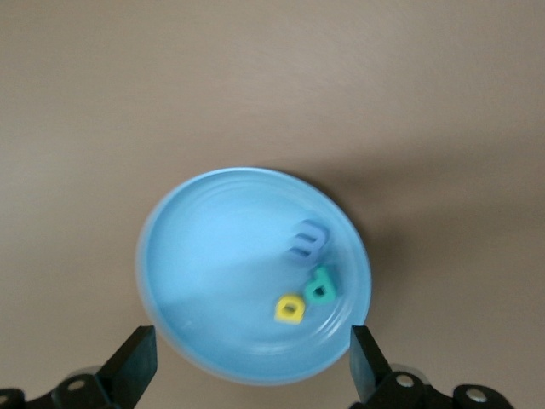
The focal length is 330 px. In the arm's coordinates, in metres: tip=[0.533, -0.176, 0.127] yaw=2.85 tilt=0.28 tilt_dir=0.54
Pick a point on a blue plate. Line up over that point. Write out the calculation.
Blue plate: at (222, 250)
Where the gripper would land: (290, 240)
Offset right in the image ≈ -0.061 m
Offset up in the image ≈ -0.014 m
Image right, in the arm's axes = (cos(yaw), sin(yaw)) = (cos(2.85), sin(2.85)) = (-0.958, 0.287)
Image up, in the arm's axes = (-sin(yaw), cos(yaw)) = (-0.287, -0.958)
Move = offset right * image right + offset up * image up = -0.061 * (-0.958, 0.287) + (-0.014) * (-0.287, -0.958) = (0.062, -0.004) m
Target = tip + move = (0.533, -0.176) + (0.062, -0.004) = (0.595, -0.180) m
Distance to move = sqrt(0.062^2 + (-0.004)^2) = 0.062 m
Already lined up (within 0.02 m)? 0.062 >= 0.02, so no
